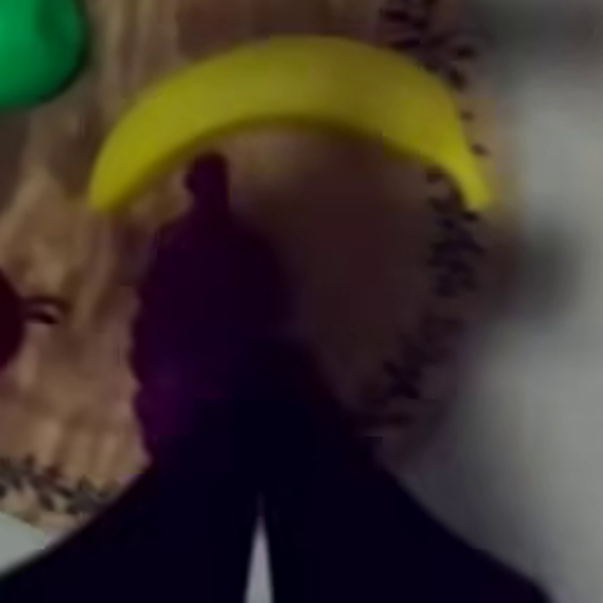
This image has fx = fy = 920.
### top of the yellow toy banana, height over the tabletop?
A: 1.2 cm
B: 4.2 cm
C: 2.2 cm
B

